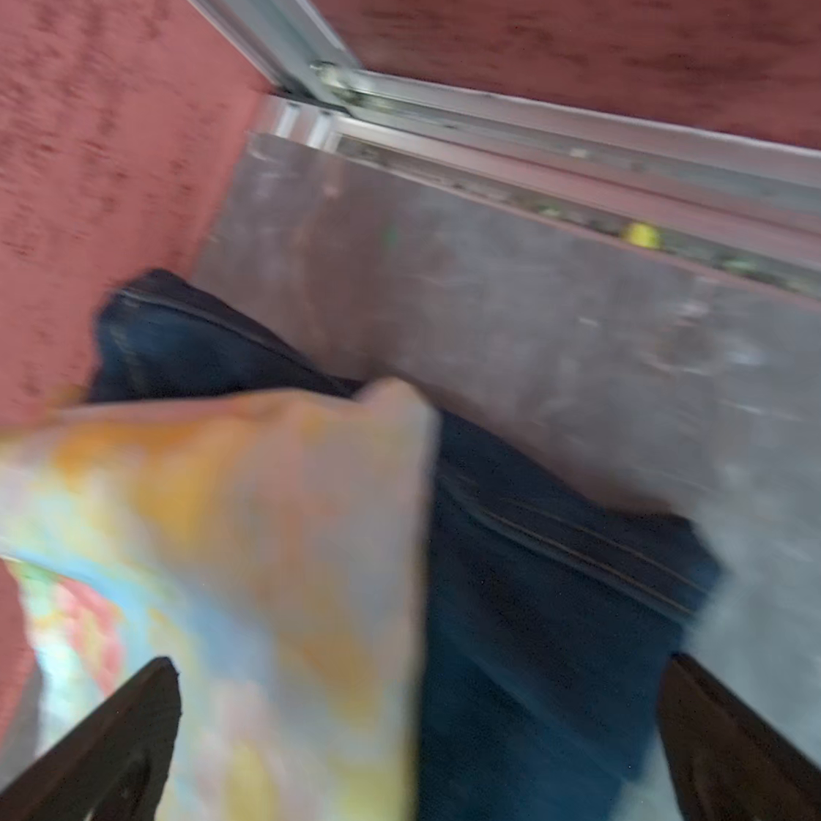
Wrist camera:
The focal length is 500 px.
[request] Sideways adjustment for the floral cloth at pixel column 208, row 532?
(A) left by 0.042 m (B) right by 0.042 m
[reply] (A) left by 0.042 m
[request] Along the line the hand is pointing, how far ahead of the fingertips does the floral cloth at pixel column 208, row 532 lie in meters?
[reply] 0.021 m
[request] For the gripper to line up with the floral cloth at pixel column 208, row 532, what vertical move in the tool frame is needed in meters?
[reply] up by 0.017 m
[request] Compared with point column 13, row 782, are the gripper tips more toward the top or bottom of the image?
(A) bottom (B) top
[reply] (B) top
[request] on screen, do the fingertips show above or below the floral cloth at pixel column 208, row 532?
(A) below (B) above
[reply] (A) below
